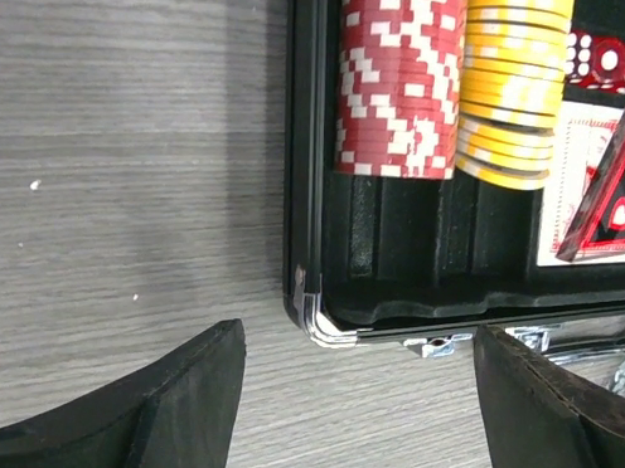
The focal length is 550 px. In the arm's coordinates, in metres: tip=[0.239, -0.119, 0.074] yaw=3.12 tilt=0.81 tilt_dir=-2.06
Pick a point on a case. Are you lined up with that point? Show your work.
Case: pixel (408, 250)
Where the gripper would land if lowered straight down: (319, 310)
Error right in the picture ~ 0.046 m
Error up in the picture ~ 0.013 m
Picture right, in the arm's axes = (cos(yaw), sin(yaw)) = (cos(3.12), sin(3.12)) = (-1.000, 0.022)
Picture up, in the arm's axes = (-sin(yaw), cos(yaw)) = (-0.022, -1.000)
Move = error right * picture right + error up * picture up = 0.046 * (-1.000, 0.022) + 0.013 * (-0.022, -1.000) = (-0.046, -0.012) m
Goal = tip + move = (0.239, -0.119) + (-0.046, -0.012) = (0.193, -0.131) m
Length of the move = sqrt((-0.046)**2 + (-0.012)**2) = 0.048 m
Lined up (within 0.02 m)? 0.048 >= 0.02, so no
